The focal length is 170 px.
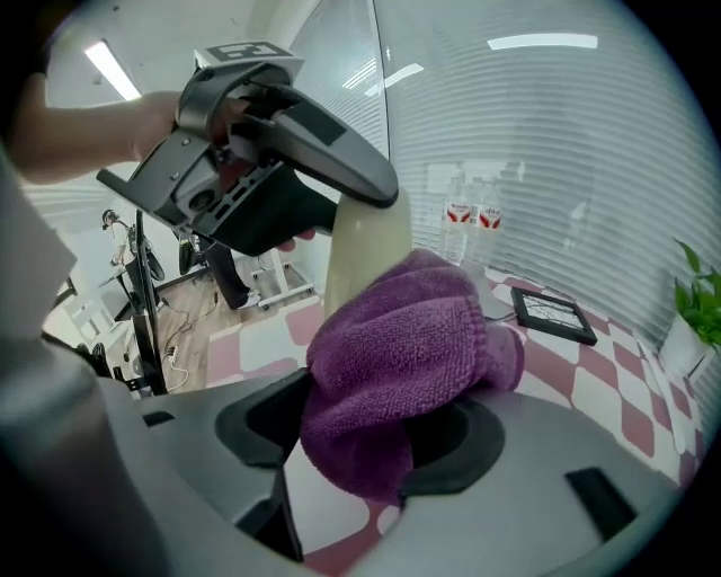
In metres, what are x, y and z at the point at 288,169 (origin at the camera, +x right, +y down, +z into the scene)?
(-0.065, -0.107, 0.132)

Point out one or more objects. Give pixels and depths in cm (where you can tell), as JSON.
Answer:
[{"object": "container", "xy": [364, 254], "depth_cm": 10.2}, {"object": "purple cloth", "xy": [412, 356]}]

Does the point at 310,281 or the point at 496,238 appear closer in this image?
the point at 496,238

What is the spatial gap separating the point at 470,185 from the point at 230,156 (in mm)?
423

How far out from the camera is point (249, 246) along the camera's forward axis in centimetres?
12.1

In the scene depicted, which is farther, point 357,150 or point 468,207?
point 468,207

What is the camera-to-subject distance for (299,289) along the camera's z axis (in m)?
1.773

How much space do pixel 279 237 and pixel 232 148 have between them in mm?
75

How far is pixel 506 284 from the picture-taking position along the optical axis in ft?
0.996

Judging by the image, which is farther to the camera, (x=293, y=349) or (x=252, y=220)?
(x=293, y=349)

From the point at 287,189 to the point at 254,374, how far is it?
0.200m

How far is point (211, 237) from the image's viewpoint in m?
0.102

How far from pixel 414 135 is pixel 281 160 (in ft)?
1.898

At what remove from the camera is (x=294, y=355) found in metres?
0.193

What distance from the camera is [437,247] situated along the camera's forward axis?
0.526 m

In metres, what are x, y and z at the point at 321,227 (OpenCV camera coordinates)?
(-0.034, -0.053, 0.147)

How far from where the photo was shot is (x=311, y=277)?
1745 millimetres

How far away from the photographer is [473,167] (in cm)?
34.5
